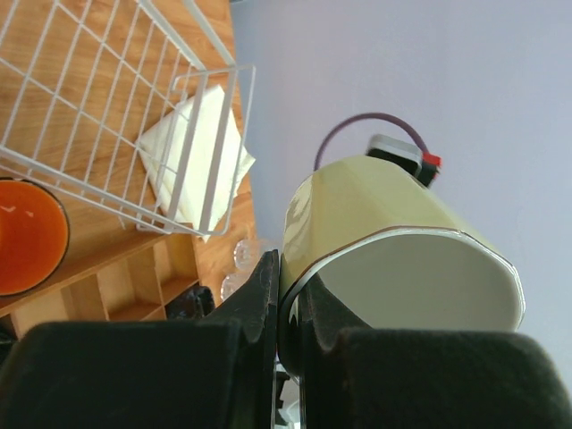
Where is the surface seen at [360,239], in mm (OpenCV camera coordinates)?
(20, 7, 104)

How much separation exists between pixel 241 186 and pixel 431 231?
0.678m

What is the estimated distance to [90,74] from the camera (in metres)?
0.407

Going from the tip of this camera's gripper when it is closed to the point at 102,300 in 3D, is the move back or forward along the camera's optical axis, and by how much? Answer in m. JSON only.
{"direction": "forward", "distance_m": 0.220}

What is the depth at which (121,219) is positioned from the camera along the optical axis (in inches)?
17.79

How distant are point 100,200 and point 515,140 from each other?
714 millimetres

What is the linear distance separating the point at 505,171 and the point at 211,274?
604 mm

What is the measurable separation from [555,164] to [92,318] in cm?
79.2

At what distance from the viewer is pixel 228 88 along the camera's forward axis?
0.511 metres

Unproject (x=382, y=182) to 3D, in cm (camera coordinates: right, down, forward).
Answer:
(3.8, -1.4, 14.4)

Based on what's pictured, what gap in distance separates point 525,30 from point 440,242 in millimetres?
678

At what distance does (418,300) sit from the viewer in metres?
0.152

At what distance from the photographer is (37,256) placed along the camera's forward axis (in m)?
0.290

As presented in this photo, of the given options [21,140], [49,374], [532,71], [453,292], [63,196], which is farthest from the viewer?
[532,71]

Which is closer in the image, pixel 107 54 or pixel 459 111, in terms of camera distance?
pixel 107 54

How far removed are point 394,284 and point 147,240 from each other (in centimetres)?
36.4

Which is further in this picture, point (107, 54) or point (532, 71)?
point (532, 71)

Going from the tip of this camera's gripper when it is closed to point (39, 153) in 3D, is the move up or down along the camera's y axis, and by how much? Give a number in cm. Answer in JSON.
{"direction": "up", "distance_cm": 8.4}

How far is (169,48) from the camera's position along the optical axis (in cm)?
53.5

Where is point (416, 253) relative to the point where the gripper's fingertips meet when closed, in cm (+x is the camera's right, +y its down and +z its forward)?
(5.5, -0.3, 0.4)

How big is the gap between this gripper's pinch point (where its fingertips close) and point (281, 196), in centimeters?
70.7

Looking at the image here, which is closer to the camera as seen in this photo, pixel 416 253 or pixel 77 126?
pixel 416 253

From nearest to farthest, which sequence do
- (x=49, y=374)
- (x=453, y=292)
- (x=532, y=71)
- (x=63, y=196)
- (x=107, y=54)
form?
(x=49, y=374)
(x=453, y=292)
(x=63, y=196)
(x=107, y=54)
(x=532, y=71)

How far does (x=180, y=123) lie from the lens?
542 mm

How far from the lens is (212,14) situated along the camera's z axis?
0.647 m

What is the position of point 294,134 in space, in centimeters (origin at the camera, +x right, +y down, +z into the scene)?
(0.7, -19.1, 80.2)

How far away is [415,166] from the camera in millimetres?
267
